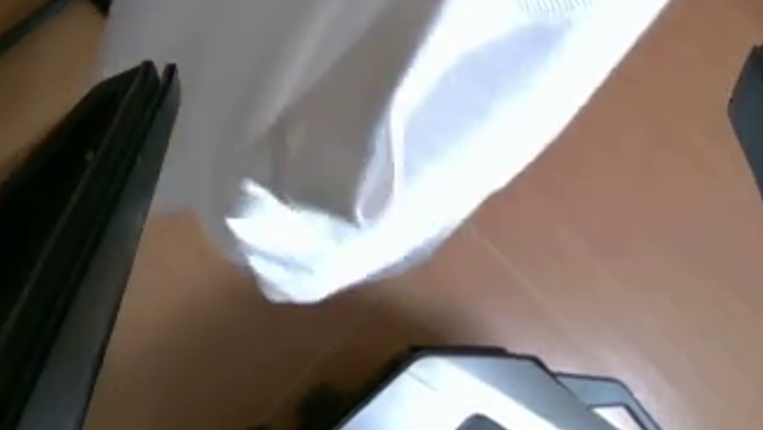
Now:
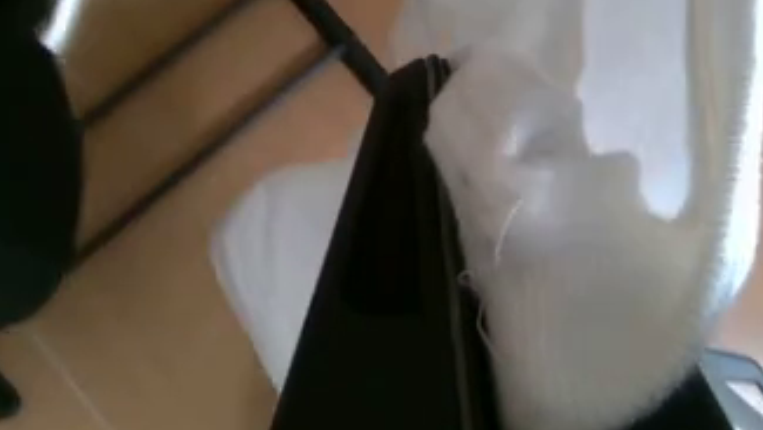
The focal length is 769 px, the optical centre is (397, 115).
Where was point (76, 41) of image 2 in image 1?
out of view
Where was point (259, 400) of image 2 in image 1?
out of view
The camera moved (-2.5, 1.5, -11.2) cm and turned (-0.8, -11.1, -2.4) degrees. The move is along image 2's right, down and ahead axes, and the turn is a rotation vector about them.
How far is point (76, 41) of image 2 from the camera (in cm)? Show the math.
Match in image 1: out of view, so can't triangulate
Depth by eye ≈ 125.3 cm
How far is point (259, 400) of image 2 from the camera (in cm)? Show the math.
Match in image 1: out of view, so can't triangulate
Depth by eye ≈ 117.1 cm
